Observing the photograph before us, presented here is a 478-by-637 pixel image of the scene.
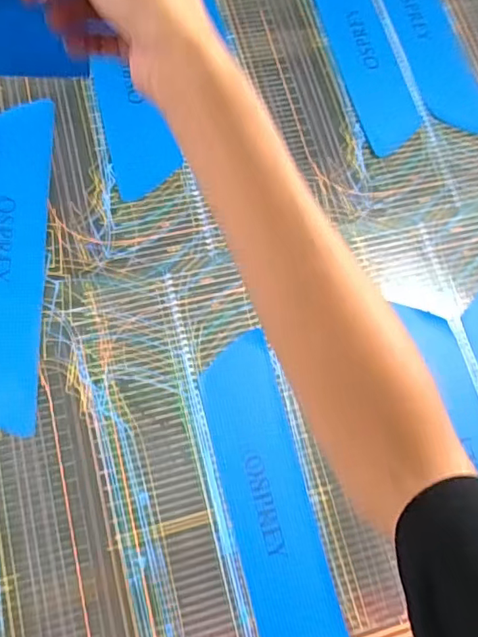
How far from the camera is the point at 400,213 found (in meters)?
0.81

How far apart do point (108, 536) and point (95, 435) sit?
0.402ft

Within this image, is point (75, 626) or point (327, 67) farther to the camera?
point (327, 67)

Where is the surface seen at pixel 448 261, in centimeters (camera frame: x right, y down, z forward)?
(32.0, -8.7, 80.3)

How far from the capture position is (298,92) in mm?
863

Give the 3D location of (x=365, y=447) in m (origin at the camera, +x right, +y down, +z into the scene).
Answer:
(0.068, 0.069, 0.277)

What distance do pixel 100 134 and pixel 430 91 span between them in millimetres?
561

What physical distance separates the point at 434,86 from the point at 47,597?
3.169 feet

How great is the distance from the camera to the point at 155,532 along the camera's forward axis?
0.63 m

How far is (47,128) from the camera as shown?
783 mm

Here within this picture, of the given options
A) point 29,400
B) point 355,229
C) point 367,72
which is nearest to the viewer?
point 29,400

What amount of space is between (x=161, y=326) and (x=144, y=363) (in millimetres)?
57

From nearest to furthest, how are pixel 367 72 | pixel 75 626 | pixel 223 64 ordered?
pixel 223 64 < pixel 75 626 < pixel 367 72

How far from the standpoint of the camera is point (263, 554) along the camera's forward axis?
0.65 m

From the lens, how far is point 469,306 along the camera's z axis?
2.583 feet

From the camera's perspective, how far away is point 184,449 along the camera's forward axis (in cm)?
66.9

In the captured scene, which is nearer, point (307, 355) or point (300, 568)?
point (307, 355)

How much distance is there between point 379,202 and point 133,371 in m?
0.46

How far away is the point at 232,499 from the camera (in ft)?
2.17

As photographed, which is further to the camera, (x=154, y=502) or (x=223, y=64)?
(x=154, y=502)

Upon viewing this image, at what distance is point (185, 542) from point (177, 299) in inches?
12.48

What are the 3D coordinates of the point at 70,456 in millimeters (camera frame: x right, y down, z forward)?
(-214, 175, 648)

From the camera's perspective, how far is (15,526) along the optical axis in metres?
0.61
